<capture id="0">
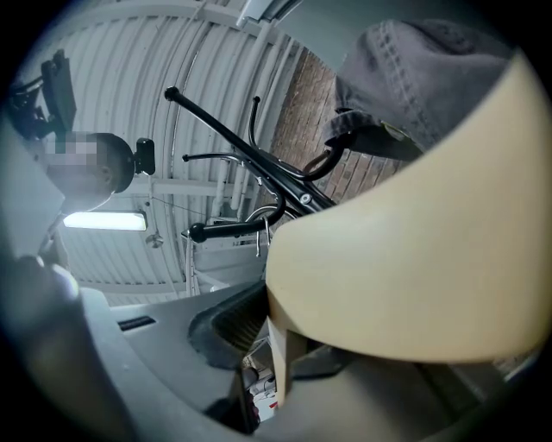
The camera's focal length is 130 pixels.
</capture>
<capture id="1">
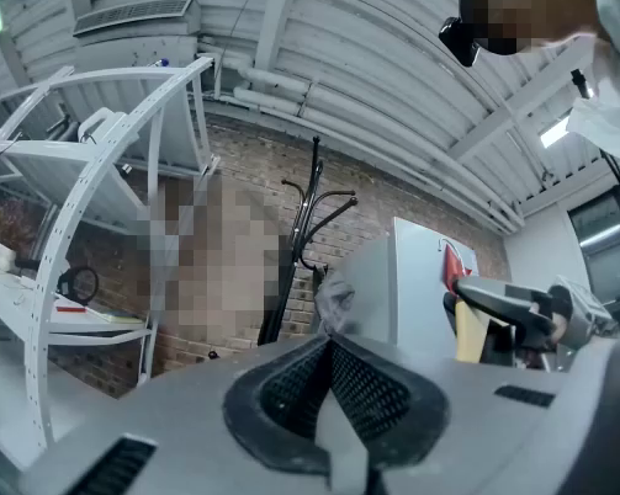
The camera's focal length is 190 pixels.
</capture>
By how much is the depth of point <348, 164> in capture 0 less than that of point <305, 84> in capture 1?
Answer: 42.0 cm
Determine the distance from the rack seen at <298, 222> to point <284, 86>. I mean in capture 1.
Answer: 110.3 cm
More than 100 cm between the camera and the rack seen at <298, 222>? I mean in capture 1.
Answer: no
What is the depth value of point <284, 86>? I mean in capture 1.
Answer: 101.2 cm
